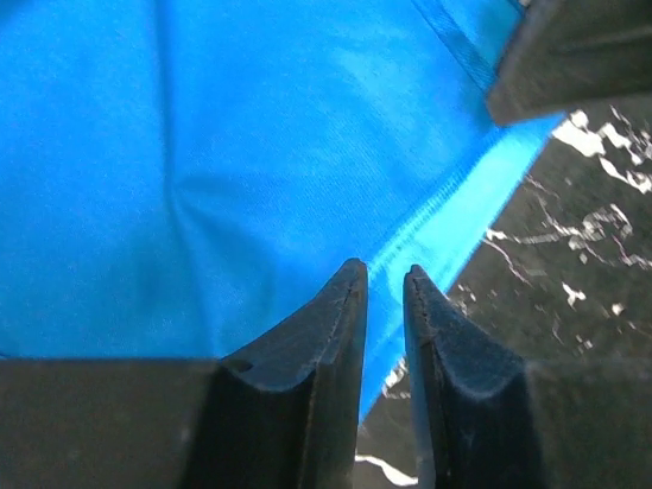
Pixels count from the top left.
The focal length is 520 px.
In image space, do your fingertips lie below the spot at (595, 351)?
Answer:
No.
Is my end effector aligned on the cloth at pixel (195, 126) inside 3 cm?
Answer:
No.
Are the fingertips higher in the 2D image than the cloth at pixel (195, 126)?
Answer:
No.
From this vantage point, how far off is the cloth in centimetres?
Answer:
19.0
